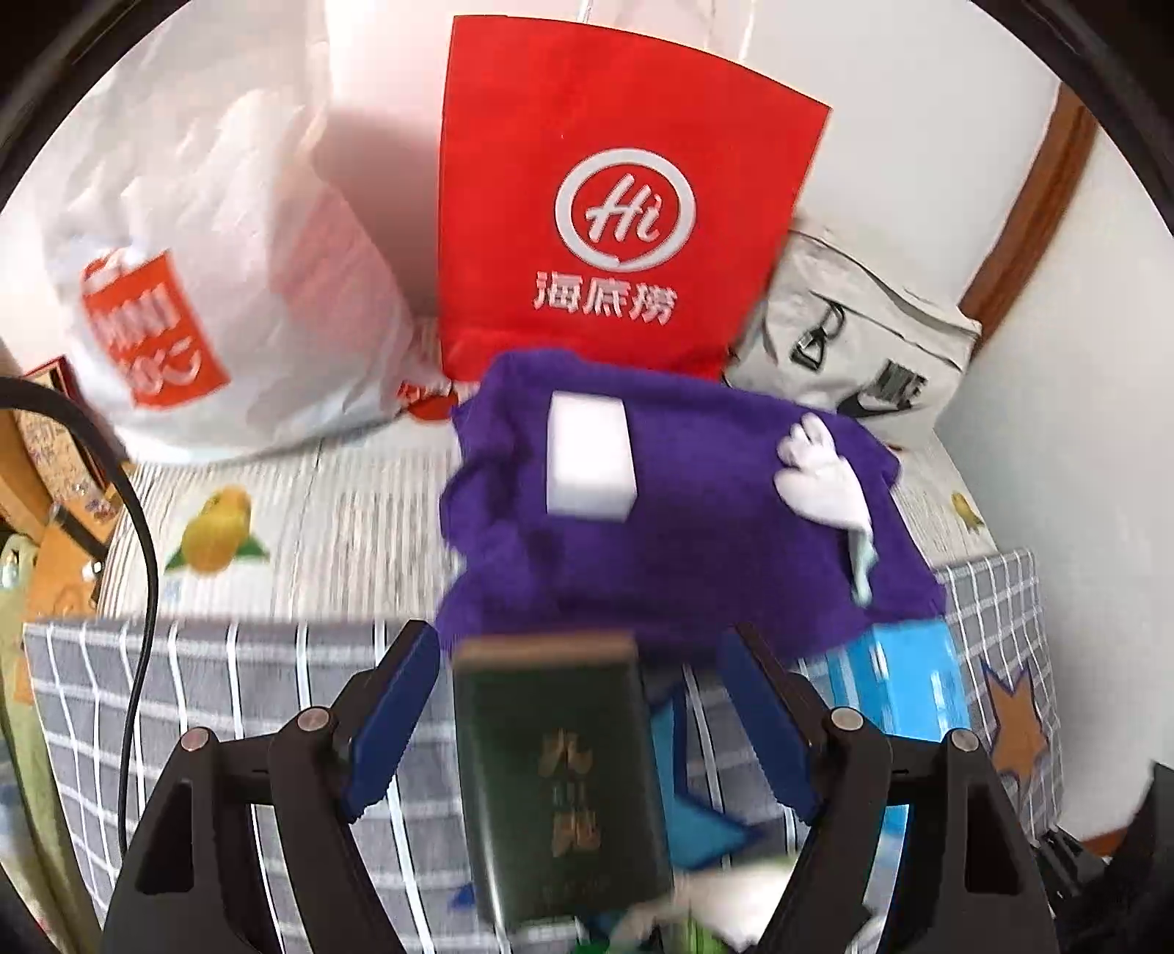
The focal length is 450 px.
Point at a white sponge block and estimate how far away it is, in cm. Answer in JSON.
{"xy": [589, 464], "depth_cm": 26.8}
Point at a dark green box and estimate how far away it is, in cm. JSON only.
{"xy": [562, 778], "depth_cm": 14.7}
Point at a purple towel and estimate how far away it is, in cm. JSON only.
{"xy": [698, 544], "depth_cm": 28.7}
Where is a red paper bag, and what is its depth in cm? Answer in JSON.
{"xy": [624, 213], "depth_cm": 22.8}
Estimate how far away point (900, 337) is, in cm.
32.3
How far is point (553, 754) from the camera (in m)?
0.153
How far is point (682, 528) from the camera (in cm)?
29.3
